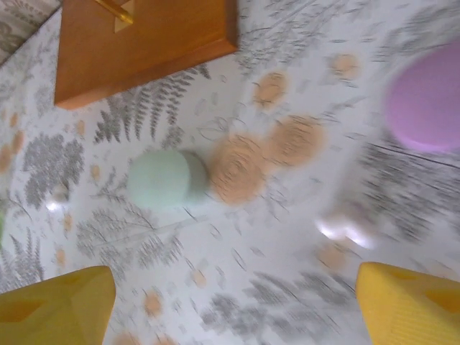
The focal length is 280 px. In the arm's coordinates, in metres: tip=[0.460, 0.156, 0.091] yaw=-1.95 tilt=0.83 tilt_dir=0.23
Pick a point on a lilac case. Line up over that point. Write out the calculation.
Lilac case: pixel (426, 106)
Going straight down, the gripper lands at: (305, 258)
Error right in the picture ~ 0.064 m
Error up in the picture ~ 0.064 m
Picture right, in the arm's axes = (cos(yaw), sin(yaw)) = (cos(-1.95), sin(-1.95)) = (-0.370, -0.929)
Picture up, in the arm's axes = (-sin(yaw), cos(yaw)) = (0.929, -0.370)
Move = error right * picture right + error up * picture up = 0.064 * (-0.370, -0.929) + 0.064 * (0.929, -0.370) = (0.036, -0.083) m
Target = tip + move = (0.460, 0.156) + (0.036, -0.083) = (0.496, 0.073) m
Length of the move = sqrt(0.036**2 + (-0.083)**2) = 0.090 m
Lined up before moving (within 0.02 m)? 0.090 >= 0.02, so no
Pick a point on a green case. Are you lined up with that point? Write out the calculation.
Green case: pixel (166, 180)
Going straight down, the gripper lands at: (305, 258)
Error right in the picture ~ -0.079 m
Error up in the picture ~ 0.050 m
Picture right, in the arm's axes = (cos(yaw), sin(yaw)) = (cos(-1.95), sin(-1.95)) = (-0.370, -0.929)
Picture up, in the arm's axes = (-sin(yaw), cos(yaw)) = (0.929, -0.370)
Move = error right * picture right + error up * picture up = -0.079 * (-0.370, -0.929) + 0.050 * (0.929, -0.370) = (0.076, 0.055) m
Target = tip + move = (0.460, 0.156) + (0.076, 0.055) = (0.536, 0.211) m
Length of the move = sqrt(0.076**2 + 0.055**2) = 0.094 m
Lined up (within 0.02 m)? 0.094 >= 0.02, so no
